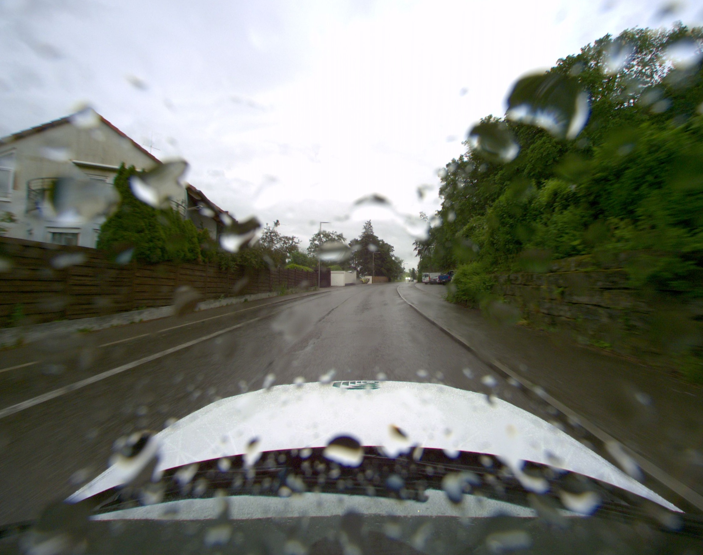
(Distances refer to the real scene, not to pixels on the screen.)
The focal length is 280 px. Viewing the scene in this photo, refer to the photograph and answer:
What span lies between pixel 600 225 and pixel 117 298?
12.6m

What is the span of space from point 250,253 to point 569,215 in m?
13.5

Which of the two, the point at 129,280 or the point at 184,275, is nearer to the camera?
the point at 129,280

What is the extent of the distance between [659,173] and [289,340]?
8.02m

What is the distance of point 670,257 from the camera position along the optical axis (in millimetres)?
4320

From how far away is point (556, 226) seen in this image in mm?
7798

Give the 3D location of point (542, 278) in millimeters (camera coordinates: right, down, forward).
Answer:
(5200, 19, 7761)

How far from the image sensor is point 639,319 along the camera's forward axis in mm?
4748

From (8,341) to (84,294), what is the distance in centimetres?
179

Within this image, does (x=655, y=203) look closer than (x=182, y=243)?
Yes

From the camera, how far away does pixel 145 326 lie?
8463 millimetres

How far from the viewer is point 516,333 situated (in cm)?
684

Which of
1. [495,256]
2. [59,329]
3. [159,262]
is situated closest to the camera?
[59,329]

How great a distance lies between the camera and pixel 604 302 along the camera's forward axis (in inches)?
217

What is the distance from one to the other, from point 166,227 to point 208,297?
151 inches

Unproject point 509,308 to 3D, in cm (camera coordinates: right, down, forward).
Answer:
(499, 96, 901)

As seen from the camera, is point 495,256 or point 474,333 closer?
point 474,333

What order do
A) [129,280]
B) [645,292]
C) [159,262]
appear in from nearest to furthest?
[645,292] → [129,280] → [159,262]

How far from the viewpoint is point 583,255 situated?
7.20 meters

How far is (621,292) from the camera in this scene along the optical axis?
5160mm

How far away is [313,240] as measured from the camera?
77.8m

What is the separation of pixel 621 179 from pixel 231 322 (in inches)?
427

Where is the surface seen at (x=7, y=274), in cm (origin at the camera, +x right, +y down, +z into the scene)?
(-686, -7, 569)
